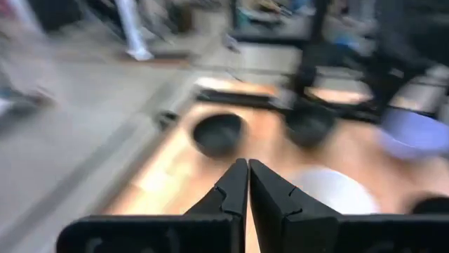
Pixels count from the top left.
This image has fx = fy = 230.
For the black bowl at (217,131), the width is 13.2 centimeters.
In the real scene, the black bowl at (217,131) and the lavender bowl at (414,133) are separated by 52.8 centimeters, point to point.
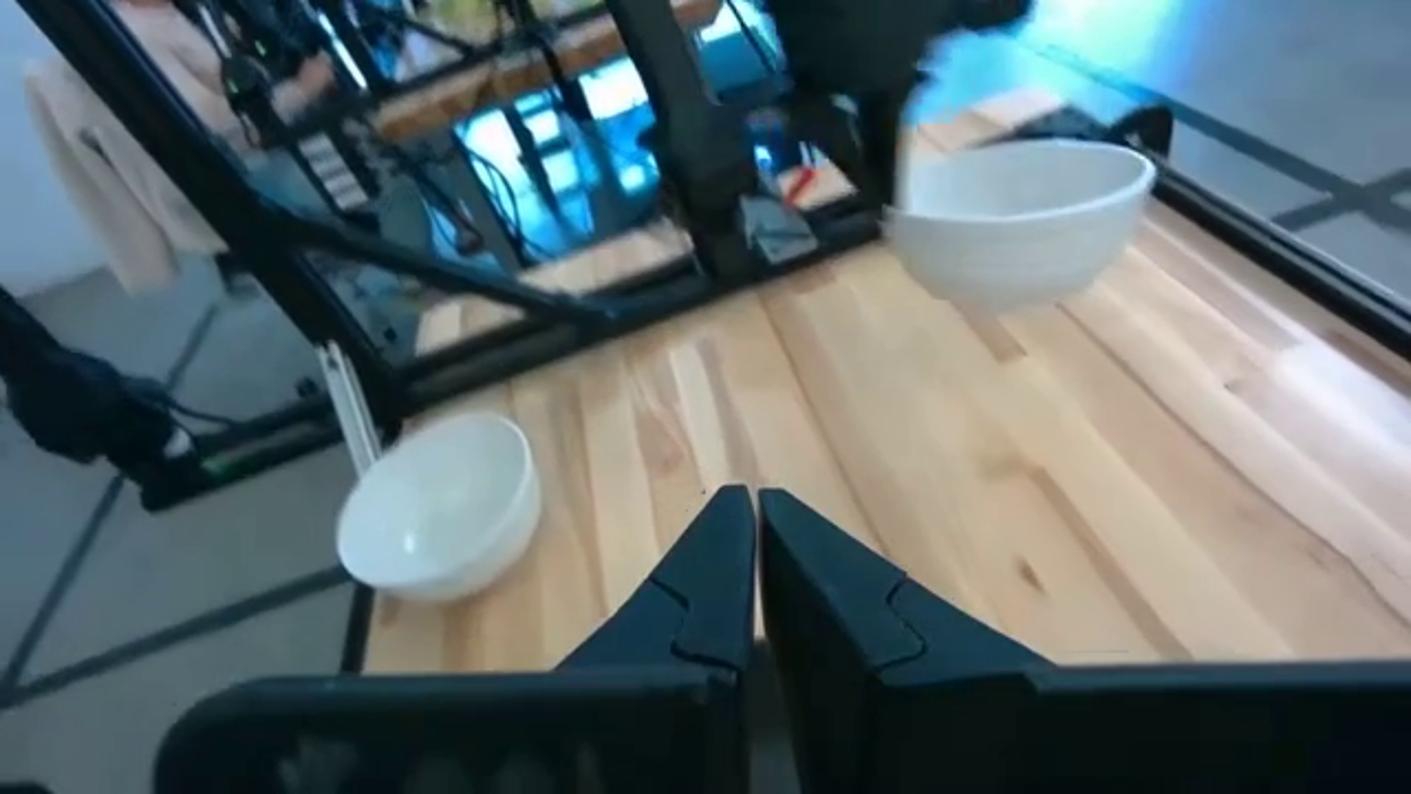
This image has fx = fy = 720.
For the white bowl at (437,519), the width is 14.3 centimeters.
